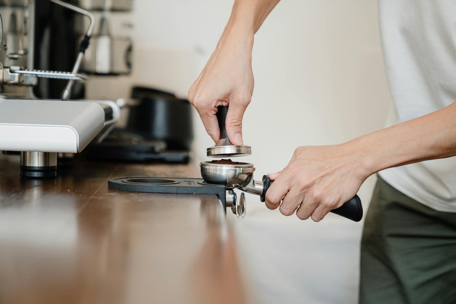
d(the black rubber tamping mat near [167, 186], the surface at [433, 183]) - 498 millimetres
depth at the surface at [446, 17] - 781 millimetres
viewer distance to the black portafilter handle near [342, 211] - 669 millimetres
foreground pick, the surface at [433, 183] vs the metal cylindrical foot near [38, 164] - the metal cylindrical foot near [38, 164]
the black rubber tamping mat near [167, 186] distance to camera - 596 millimetres
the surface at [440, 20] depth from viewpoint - 799 millimetres
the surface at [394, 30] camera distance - 897 millimetres
